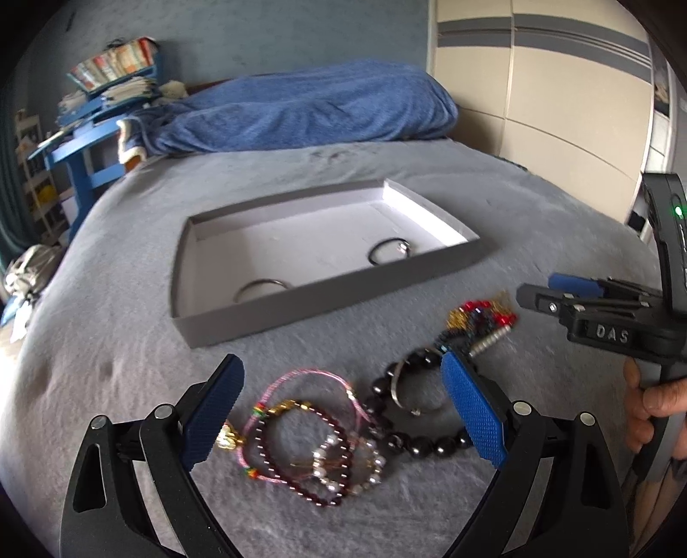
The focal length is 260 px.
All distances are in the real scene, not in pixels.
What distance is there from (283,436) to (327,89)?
1.181 m

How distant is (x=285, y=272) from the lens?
0.255 meters

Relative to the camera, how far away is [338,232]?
1.031 feet

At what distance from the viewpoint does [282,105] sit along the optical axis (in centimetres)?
80.4

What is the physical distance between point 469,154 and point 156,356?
1.003m

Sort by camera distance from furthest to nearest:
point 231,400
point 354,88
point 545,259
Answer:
point 354,88, point 545,259, point 231,400

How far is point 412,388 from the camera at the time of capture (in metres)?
0.162

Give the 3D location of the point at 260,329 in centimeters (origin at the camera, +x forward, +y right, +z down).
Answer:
(19.4, -6.4, 3.5)

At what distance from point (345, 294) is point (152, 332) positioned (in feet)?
0.581

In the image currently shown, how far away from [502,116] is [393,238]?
1541 millimetres

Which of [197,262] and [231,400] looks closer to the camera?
[231,400]

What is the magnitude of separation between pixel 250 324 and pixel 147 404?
0.343 feet

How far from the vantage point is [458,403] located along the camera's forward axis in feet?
0.296

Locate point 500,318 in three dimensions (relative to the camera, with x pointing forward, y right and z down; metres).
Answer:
(0.202, 0.138, 0.030)

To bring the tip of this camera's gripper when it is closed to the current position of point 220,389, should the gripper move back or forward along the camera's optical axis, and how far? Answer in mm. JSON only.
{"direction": "back", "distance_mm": 45}

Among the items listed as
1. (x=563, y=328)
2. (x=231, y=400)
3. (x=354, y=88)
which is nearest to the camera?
(x=231, y=400)

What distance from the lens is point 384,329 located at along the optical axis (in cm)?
20.2

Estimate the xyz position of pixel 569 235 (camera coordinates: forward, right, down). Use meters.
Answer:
(0.352, 0.419, -0.089)

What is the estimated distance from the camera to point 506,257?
28.7 centimetres

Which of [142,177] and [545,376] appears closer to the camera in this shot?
[545,376]

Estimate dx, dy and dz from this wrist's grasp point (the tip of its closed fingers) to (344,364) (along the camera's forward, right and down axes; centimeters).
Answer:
(4.7, 0.1, 2.1)

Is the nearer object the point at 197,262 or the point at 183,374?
the point at 183,374

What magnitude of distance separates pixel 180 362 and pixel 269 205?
8.87 inches

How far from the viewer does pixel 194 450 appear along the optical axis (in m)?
0.060

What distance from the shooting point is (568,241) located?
0.334 m

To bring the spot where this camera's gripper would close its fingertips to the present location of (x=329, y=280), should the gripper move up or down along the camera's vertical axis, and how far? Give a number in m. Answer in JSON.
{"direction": "up", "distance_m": 0.038}

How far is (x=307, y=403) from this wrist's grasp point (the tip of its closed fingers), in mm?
49
